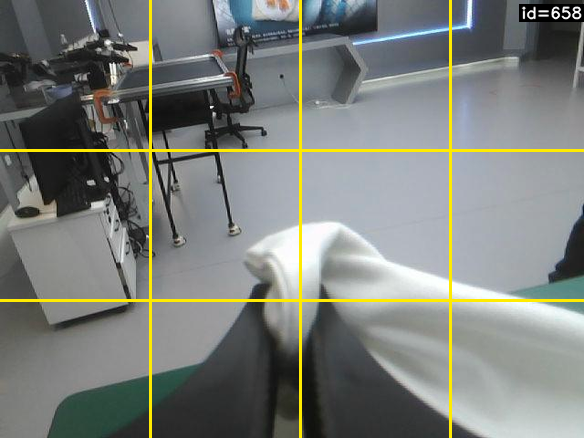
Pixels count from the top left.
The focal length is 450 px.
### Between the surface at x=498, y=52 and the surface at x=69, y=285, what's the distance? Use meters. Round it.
Approximately 6.0m

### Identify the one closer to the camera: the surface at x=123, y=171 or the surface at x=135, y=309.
The surface at x=135, y=309

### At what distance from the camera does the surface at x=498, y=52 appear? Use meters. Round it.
Approximately 6.1m

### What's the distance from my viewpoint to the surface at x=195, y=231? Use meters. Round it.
Approximately 3.2m

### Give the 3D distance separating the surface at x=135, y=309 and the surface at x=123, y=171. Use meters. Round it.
Approximately 1.3m

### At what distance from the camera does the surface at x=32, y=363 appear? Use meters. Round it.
Approximately 2.2m

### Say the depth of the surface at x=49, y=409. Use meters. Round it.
Approximately 1.9m

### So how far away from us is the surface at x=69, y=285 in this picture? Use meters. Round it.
Approximately 2.3m

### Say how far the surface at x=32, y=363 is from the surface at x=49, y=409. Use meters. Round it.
Approximately 0.4m

